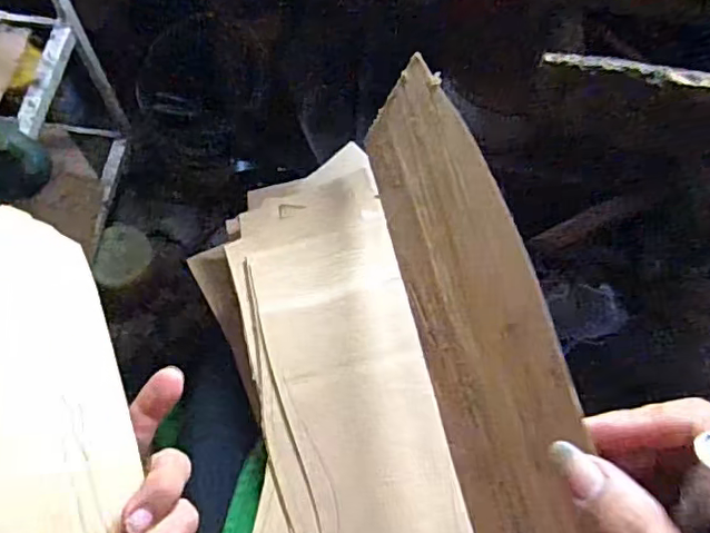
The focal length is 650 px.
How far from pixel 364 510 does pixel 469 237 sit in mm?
176

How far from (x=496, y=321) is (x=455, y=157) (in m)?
0.090

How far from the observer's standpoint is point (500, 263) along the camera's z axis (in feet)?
1.050

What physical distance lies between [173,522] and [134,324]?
61.8 cm

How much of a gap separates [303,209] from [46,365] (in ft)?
0.616

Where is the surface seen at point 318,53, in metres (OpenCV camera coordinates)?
(-0.053, -0.298, 0.894)

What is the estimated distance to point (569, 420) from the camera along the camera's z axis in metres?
0.280

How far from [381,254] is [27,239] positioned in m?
0.222

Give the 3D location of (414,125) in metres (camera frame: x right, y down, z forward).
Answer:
(0.034, -0.084, 0.382)

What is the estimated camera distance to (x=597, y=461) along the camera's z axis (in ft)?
0.856

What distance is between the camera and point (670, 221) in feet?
3.036

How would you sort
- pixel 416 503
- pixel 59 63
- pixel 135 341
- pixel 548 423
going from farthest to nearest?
pixel 135 341, pixel 59 63, pixel 416 503, pixel 548 423

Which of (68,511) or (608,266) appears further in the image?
(608,266)

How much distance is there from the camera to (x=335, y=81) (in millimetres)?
885

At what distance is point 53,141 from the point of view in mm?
952

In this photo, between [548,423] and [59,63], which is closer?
[548,423]

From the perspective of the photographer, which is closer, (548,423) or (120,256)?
(548,423)

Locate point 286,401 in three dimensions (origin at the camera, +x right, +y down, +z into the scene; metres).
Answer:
(-0.045, 0.084, 0.412)

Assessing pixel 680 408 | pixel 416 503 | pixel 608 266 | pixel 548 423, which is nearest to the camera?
pixel 680 408

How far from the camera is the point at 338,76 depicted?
88.1 centimetres

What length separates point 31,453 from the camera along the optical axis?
1.055ft

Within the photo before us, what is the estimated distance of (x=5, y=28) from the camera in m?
0.728

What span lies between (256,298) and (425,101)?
166 millimetres
